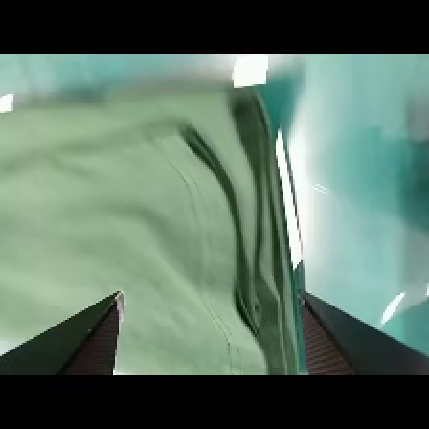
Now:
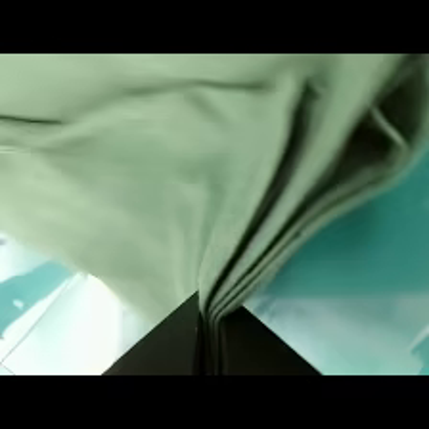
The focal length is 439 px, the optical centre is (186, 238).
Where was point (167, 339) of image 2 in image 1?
on the gripper
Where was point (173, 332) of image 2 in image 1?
on the gripper
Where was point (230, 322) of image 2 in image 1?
on the gripper
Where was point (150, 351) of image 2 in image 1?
on the gripper
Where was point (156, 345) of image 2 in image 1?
on the gripper
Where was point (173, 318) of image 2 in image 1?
on the gripper
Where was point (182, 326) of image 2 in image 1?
on the gripper
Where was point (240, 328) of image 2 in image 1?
on the gripper
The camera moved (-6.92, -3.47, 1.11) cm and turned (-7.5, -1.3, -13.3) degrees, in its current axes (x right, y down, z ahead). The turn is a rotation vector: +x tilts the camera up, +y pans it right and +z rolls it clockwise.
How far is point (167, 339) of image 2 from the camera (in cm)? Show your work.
In image 1: it moves with the camera, so can't triangulate
Estimated depth: about 12.2 cm
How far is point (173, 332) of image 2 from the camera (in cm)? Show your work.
In image 1: it moves with the camera, so can't triangulate
Estimated depth: about 12.7 cm
